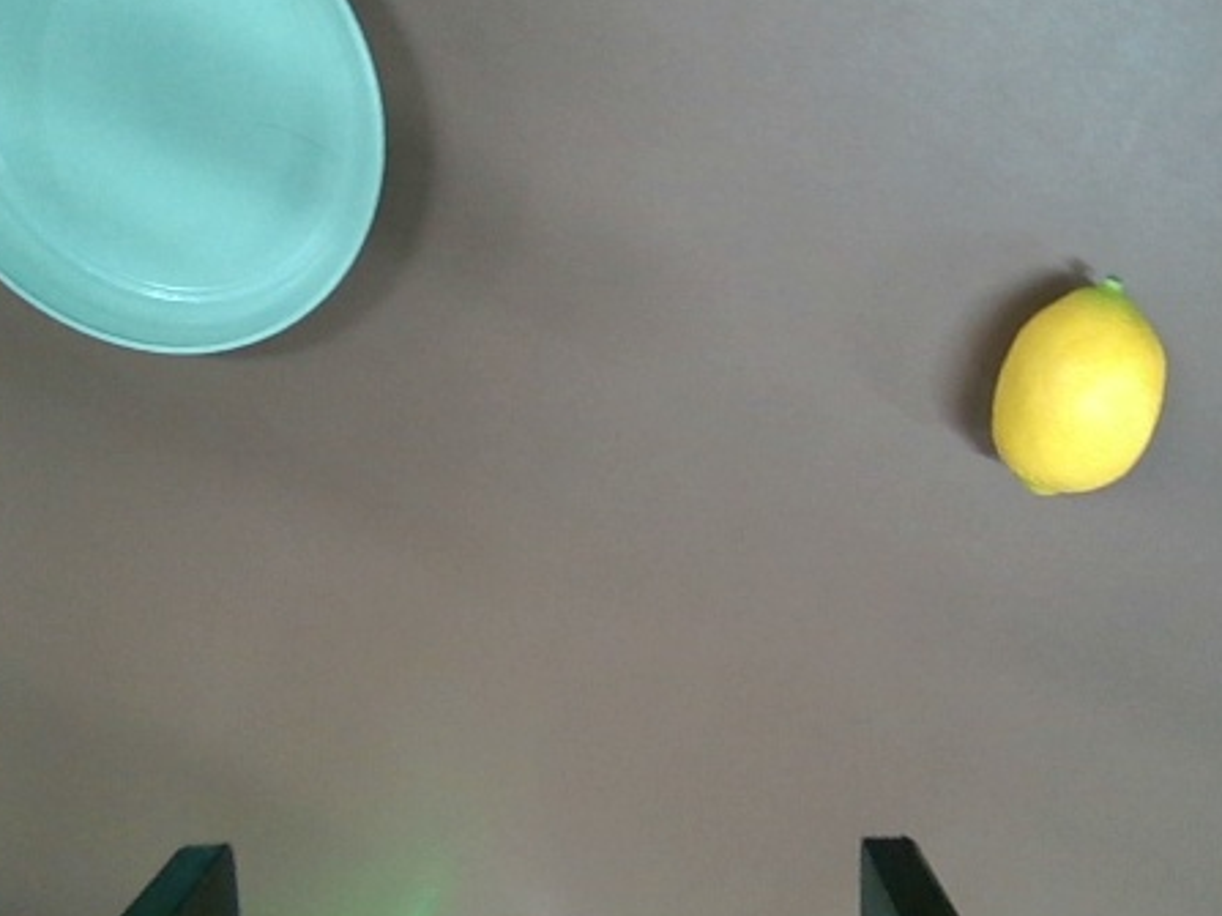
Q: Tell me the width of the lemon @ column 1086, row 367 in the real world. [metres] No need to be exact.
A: 0.07 metres.
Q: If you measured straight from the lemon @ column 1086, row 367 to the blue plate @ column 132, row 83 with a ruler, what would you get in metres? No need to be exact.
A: 0.40 metres.
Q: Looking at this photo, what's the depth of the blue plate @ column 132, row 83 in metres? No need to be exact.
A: 0.43 metres.
